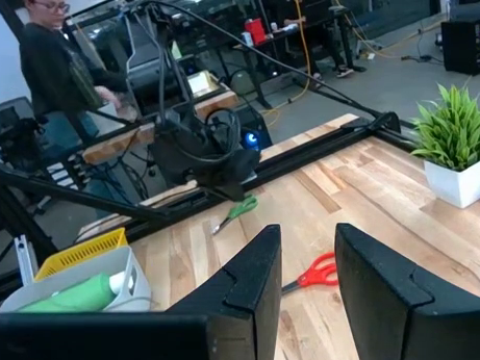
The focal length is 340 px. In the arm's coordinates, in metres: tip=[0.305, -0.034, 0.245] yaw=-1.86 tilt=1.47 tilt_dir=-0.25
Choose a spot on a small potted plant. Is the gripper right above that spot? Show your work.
Small potted plant: pixel (458, 126)
Spot straight below the gripper: below the picture
Offset right in the picture ≈ 0.181 m
Offset up in the picture ≈ 0.335 m
Picture right, in the arm's axes = (cos(yaw), sin(yaw)) = (cos(-1.86), sin(-1.86)) = (-0.285, -0.958)
Picture up, in the arm's axes = (-sin(yaw), cos(yaw)) = (0.958, -0.285)
Move = offset right * picture right + offset up * picture up = 0.181 * (-0.285, -0.958) + 0.335 * (0.958, -0.285) = (0.269, -0.269) m
Goal = tip + move = (0.305, -0.034) + (0.269, -0.269) = (0.574, -0.303) m
Distance to move = sqrt(0.269^2 + (-0.269)^2) = 0.380 m
Lined up (within 0.02 m)? 0.380 >= 0.02, so no
